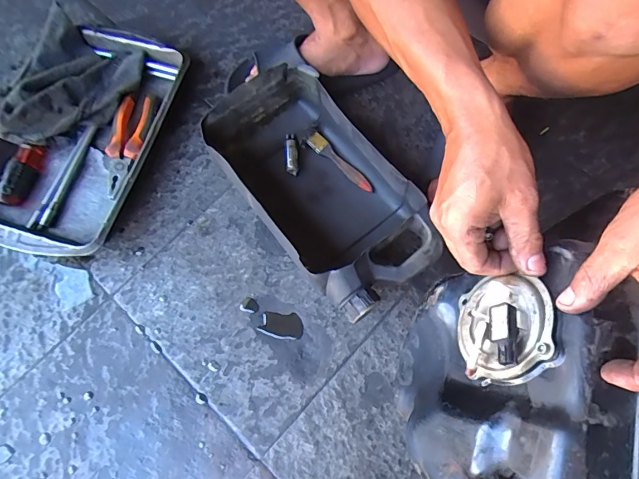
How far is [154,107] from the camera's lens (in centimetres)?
65.1

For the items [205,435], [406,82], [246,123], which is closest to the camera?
[205,435]

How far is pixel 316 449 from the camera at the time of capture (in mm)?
503

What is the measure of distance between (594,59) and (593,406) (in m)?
0.227

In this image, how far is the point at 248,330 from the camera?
55.3cm

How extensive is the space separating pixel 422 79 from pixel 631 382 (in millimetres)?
262

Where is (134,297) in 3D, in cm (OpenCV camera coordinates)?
(-25.2, 8.0, 58.0)

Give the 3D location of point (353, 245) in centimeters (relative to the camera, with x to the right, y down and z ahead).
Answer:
(5.0, 0.8, 57.8)

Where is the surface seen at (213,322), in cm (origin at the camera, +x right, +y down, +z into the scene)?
(-14.0, 11.2, 55.8)

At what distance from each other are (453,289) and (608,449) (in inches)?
6.73

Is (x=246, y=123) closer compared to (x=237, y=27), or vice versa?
(x=246, y=123)

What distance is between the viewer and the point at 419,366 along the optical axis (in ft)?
1.344

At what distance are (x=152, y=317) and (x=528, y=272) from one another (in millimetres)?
478

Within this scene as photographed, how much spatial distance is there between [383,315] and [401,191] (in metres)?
0.168

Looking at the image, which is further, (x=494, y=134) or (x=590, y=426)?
(x=494, y=134)

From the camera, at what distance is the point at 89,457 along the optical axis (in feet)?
1.723

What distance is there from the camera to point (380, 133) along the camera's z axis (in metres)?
0.620

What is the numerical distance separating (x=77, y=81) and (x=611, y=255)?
0.713m

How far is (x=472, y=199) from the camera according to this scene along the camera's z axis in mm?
290

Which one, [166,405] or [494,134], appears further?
[166,405]

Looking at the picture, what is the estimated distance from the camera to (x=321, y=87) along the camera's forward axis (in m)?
0.558

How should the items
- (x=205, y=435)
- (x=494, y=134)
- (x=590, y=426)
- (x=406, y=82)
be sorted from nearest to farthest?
(x=590, y=426) → (x=494, y=134) → (x=205, y=435) → (x=406, y=82)

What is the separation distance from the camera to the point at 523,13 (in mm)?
290
